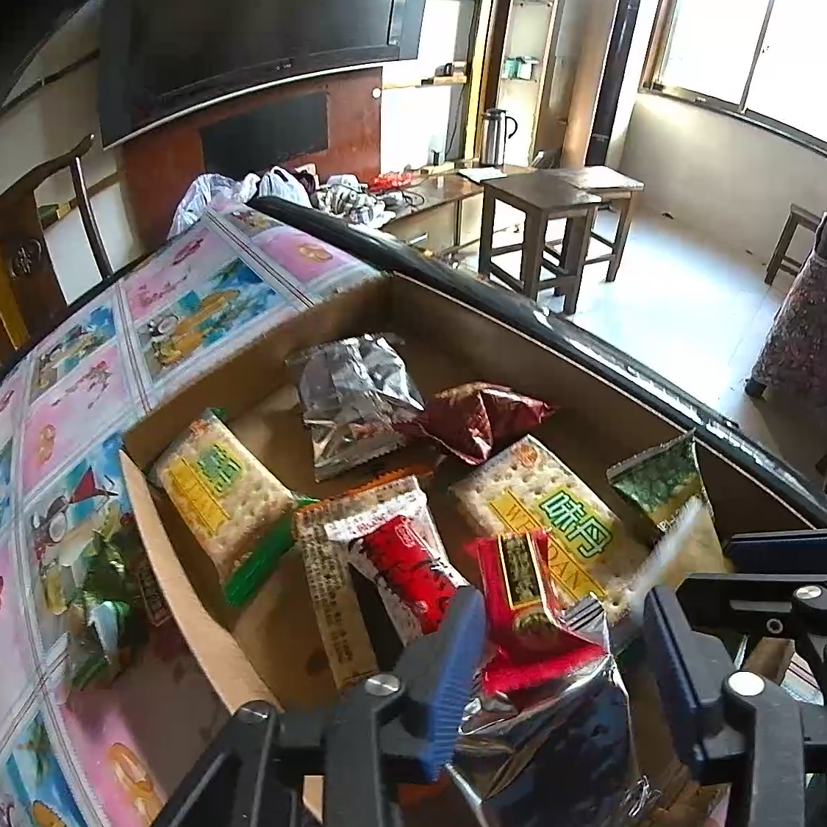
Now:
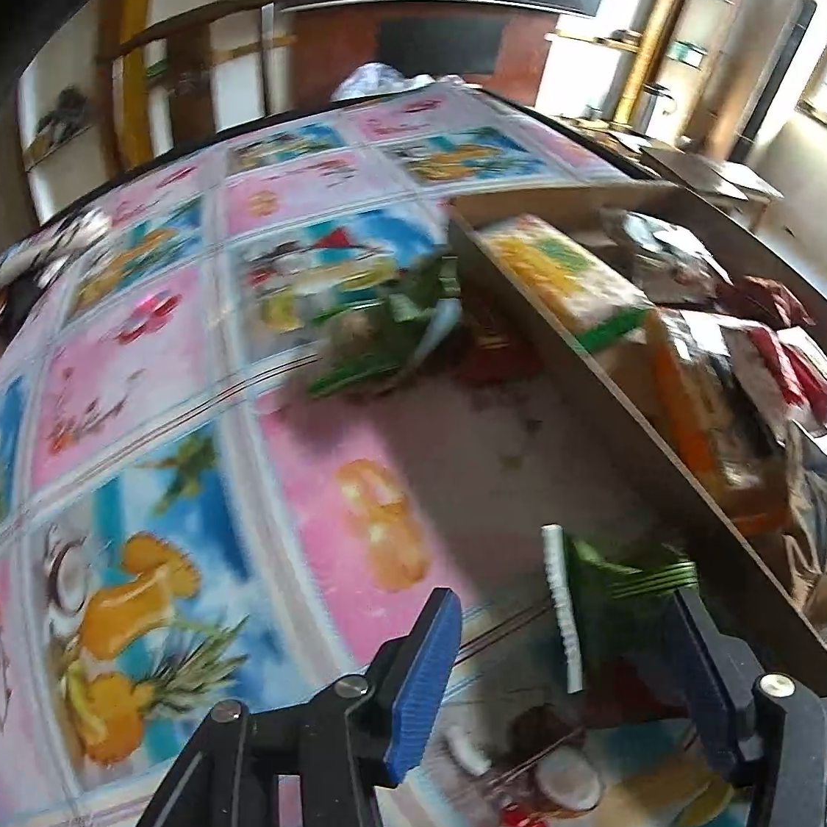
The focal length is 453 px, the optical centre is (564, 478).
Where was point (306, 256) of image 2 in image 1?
[66, 516]
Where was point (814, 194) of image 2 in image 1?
[685, 170]
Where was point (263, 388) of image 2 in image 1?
[55, 678]
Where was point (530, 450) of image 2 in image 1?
[215, 720]
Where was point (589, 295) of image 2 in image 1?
[232, 523]
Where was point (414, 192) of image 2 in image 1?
[146, 394]
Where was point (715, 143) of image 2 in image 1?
[571, 150]
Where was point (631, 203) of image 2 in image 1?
[323, 333]
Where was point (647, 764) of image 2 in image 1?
out of view
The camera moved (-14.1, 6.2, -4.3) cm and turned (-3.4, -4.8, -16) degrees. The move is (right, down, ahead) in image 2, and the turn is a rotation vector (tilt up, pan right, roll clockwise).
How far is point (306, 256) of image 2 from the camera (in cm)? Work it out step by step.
In image 1: (66, 516)
Lens distortion: too large to triangulate
Depth ~ 21.7 cm
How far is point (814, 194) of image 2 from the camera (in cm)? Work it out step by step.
In image 1: (685, 170)
Lens distortion: too large to triangulate
Depth ~ 217.0 cm
